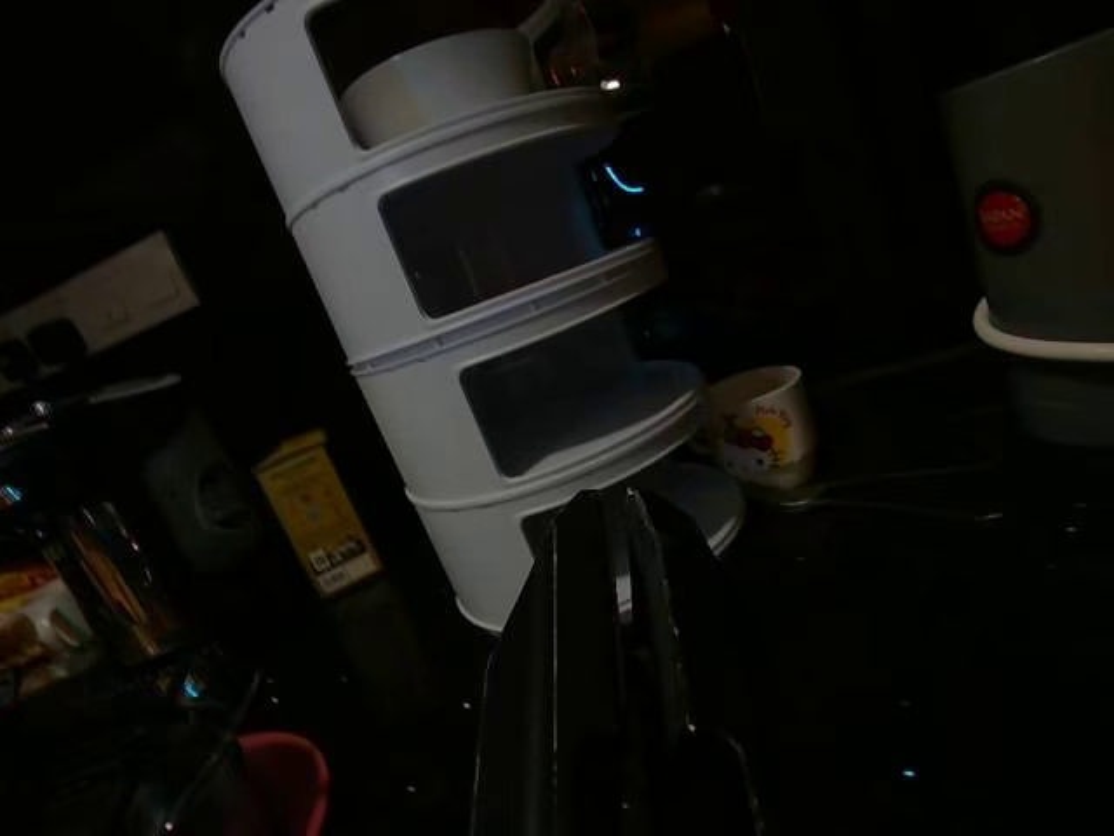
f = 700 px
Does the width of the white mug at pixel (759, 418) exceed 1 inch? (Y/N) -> Y
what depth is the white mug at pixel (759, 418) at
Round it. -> 21 inches
